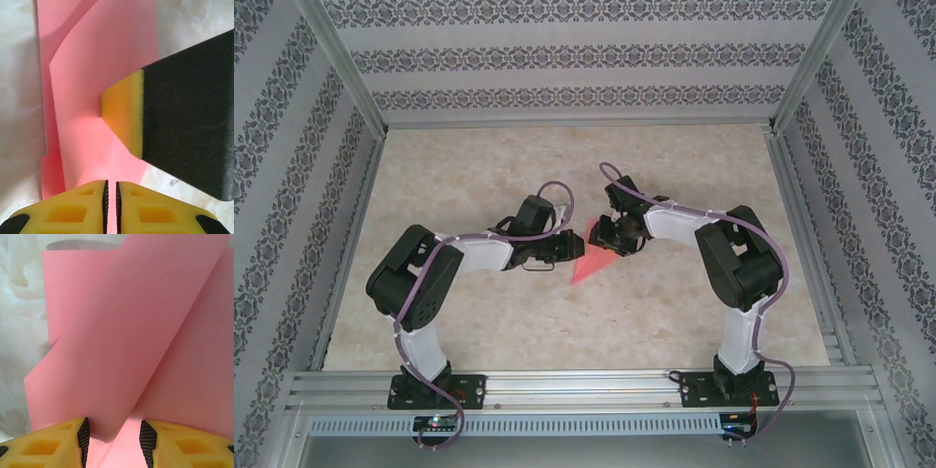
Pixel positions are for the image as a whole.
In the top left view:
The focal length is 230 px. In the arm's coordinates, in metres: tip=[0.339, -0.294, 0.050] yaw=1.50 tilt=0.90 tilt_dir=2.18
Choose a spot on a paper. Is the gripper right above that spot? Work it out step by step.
Paper: pixel (92, 73)
Where the gripper would land: (68, 177)
Offset right in the image ~ 0.014 m
Offset up in the image ~ 0.057 m
Image right, in the arm's axes = (cos(yaw), sin(yaw)) = (cos(1.50), sin(1.50)) = (0.071, 0.997)
Image up, in the arm's axes = (-sin(yaw), cos(yaw)) = (-0.997, 0.071)
Move = offset right * image right + offset up * image up = 0.014 * (0.071, 0.997) + 0.057 * (-0.997, 0.071) = (-0.056, 0.018) m
Target = tip + move = (0.339, -0.294) + (-0.056, 0.018) = (0.283, -0.276) m
Distance to move = sqrt((-0.056)**2 + 0.018**2) = 0.059 m
Lined up (within 0.02 m)? 0.059 >= 0.02, so no
